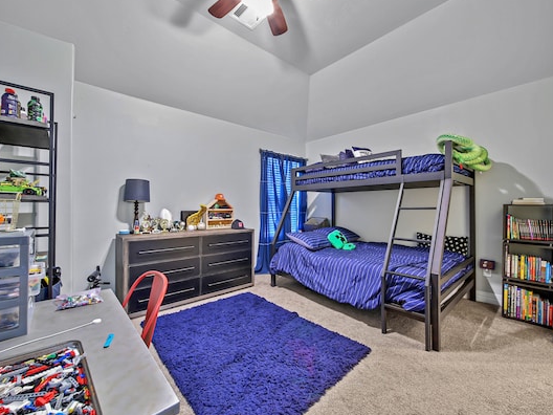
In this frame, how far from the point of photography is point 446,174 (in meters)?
2.21

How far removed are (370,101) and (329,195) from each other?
168cm

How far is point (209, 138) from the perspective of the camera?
371 centimetres

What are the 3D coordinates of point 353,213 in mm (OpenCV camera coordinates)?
(1321, 96, 4197)

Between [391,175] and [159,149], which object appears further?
[159,149]

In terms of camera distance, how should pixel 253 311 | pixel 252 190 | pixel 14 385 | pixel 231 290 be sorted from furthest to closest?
pixel 252 190 > pixel 231 290 > pixel 253 311 > pixel 14 385

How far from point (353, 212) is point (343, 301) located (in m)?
2.02

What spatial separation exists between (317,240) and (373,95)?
7.39 ft

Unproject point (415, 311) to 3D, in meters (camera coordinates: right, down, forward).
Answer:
(1.15, 0.86, 2.02)

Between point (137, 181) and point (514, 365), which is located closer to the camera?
point (514, 365)

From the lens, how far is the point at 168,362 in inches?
70.9

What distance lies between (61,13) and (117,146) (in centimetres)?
124

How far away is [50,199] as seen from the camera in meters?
1.86

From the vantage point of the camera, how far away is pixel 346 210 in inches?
170

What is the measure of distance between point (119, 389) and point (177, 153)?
3.19 metres

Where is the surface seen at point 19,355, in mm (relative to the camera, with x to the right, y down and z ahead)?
(-768, 443, 758)

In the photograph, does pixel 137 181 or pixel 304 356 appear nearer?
pixel 304 356

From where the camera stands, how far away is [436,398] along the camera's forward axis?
1.46 meters

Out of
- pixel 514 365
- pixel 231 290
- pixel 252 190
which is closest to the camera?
pixel 514 365

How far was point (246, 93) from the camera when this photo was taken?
3611 millimetres

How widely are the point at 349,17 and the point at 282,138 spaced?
218 centimetres

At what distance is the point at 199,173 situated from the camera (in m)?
3.62

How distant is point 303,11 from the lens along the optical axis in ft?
8.40
